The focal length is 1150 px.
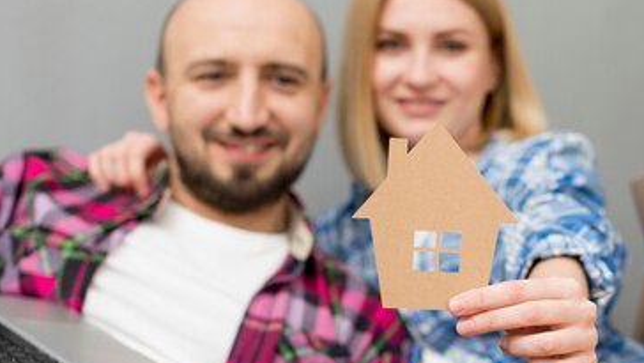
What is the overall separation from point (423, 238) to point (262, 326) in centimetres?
25

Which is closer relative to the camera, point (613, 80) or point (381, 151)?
point (381, 151)

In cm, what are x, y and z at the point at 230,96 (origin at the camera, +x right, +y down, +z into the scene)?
(-11, -11, 146)

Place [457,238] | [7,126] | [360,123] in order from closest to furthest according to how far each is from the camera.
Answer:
[457,238] → [360,123] → [7,126]

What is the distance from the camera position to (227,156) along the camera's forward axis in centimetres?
146

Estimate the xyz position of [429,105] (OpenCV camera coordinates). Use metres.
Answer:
(0.14, -0.10, 1.55)

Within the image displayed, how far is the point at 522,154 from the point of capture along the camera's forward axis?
138 cm

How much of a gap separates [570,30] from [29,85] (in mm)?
884

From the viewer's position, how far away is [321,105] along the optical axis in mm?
1553

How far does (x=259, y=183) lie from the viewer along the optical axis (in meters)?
1.46

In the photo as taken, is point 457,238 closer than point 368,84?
Yes

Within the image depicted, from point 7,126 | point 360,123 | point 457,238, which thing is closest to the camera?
point 457,238

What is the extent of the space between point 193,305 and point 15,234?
0.85ft

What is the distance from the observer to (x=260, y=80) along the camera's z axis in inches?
57.6

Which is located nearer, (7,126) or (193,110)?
(193,110)

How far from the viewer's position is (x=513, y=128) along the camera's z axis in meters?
1.61

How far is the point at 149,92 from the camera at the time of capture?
5.18ft

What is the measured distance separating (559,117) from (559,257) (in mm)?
838

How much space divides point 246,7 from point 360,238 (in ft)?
1.18

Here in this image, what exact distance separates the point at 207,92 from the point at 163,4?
484 mm

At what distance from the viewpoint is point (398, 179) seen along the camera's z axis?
2.82 feet

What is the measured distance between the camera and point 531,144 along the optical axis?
1.39 meters

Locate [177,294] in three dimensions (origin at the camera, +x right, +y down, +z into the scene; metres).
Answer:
(-0.17, 0.14, 1.39)
